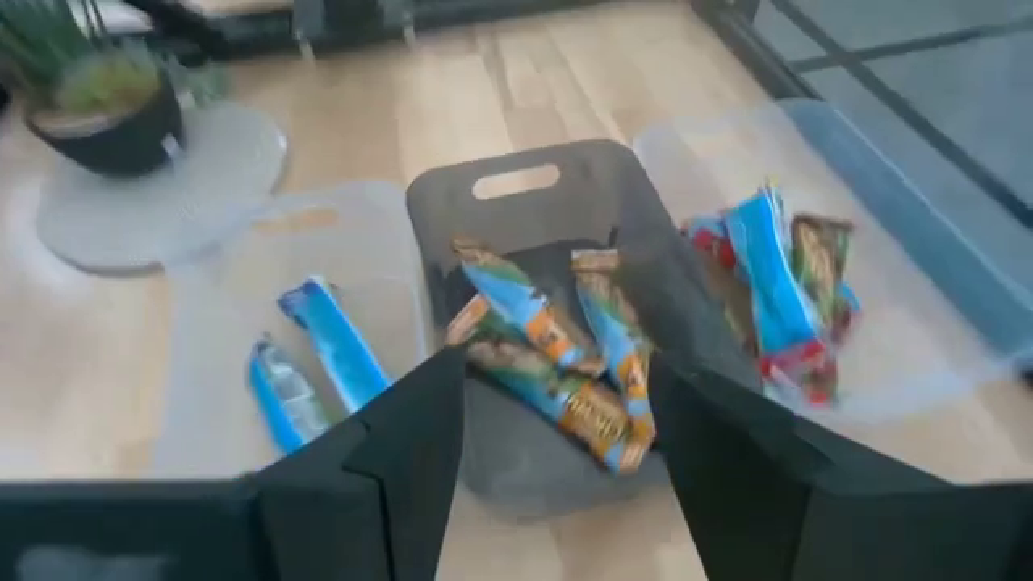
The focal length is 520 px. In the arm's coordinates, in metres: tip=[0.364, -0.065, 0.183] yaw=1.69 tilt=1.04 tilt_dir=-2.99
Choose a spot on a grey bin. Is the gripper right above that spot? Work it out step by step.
Grey bin: pixel (483, 210)
Going straight down, the gripper lands at: (556, 567)
Offset right in the picture ≈ -0.037 m
Offset up in the picture ≈ 0.200 m
Picture right, in the arm's axes = (cos(yaw), sin(yaw)) = (cos(1.69), sin(1.69)) = (-0.119, 0.993)
Picture up, in the arm's axes = (-sin(yaw), cos(yaw)) = (-0.993, -0.119)
Move = offset right · picture right + offset up · picture up = -0.037 · (-0.119, 0.993) + 0.200 · (-0.993, -0.119) = (-0.194, -0.061) m
Goal = tip + move = (0.364, -0.065) + (-0.194, -0.061) = (0.170, -0.126) m
Distance to move = √((-0.194)² + (-0.061)²) = 0.203 m
Lined up (within 0.02 m)? 0.203 ≥ 0.02, so no
